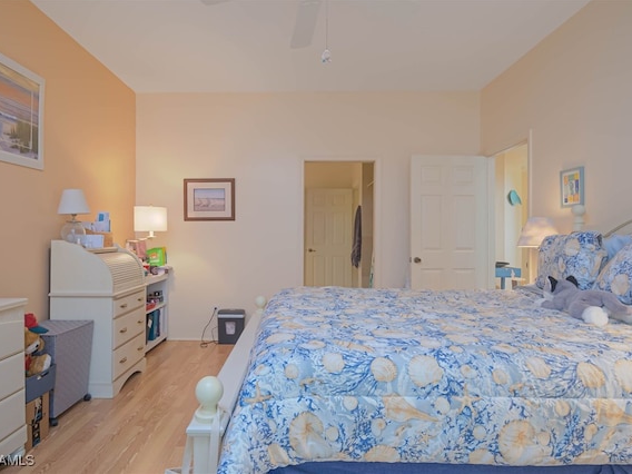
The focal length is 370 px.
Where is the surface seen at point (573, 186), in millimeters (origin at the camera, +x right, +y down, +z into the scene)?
(1852, -365, 2667)

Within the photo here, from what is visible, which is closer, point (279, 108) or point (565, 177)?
point (565, 177)

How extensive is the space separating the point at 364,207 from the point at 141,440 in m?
3.84

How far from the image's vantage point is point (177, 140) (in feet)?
13.4

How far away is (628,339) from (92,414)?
288 cm

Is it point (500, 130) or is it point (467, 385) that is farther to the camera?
point (500, 130)

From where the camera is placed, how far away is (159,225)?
3763 mm

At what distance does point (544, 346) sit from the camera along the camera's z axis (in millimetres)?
1273

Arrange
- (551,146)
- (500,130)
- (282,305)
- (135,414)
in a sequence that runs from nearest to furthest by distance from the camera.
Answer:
(282,305) < (135,414) < (551,146) < (500,130)

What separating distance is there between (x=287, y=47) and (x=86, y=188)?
2.09 meters

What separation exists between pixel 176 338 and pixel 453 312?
3.23 meters

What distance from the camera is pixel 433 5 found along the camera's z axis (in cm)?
252

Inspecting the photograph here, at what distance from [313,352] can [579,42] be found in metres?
2.92

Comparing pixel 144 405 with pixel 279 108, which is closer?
pixel 144 405

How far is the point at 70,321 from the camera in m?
2.59

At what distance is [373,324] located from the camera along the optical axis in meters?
1.59

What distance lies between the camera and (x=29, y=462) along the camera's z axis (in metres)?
1.87

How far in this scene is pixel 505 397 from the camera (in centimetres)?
116

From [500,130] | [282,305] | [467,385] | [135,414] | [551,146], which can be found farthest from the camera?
[500,130]

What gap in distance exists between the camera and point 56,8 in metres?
2.58

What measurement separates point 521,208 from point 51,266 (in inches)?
213

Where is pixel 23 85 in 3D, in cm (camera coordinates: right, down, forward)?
(-192, -100, 241)

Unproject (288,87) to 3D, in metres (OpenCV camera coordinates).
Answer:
(-0.29, -1.59, 3.93)
